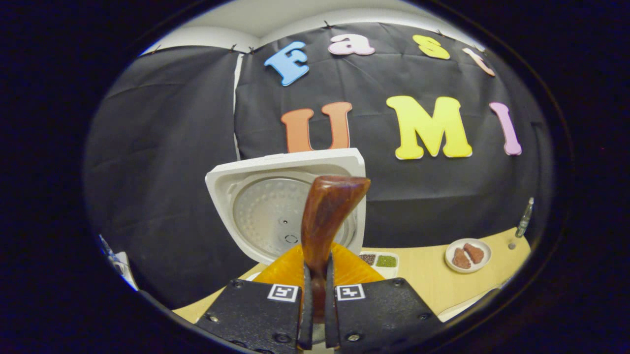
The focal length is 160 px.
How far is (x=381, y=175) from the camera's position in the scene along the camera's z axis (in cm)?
54.1

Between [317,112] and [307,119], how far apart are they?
0.052 metres

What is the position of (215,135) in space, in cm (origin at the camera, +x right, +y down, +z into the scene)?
(-45.4, -22.8, 58.4)

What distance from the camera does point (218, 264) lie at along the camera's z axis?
0.541m

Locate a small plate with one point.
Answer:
[467,255]

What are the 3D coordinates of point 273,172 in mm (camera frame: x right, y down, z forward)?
(-43, -9, 159)

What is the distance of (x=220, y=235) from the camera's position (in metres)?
0.579

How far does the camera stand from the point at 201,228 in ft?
1.685

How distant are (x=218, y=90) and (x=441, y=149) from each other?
1.052 metres

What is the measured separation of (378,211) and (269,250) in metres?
0.461

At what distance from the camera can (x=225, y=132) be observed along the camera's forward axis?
0.623m

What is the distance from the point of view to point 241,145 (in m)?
0.666

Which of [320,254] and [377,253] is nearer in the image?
[320,254]

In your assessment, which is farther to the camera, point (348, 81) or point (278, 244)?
point (348, 81)

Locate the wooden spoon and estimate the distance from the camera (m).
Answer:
(327,216), 0.080 m

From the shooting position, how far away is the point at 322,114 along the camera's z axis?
0.583m

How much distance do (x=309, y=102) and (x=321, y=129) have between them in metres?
0.155

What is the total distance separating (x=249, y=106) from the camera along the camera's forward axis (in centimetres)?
64.3

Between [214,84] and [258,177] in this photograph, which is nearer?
[258,177]
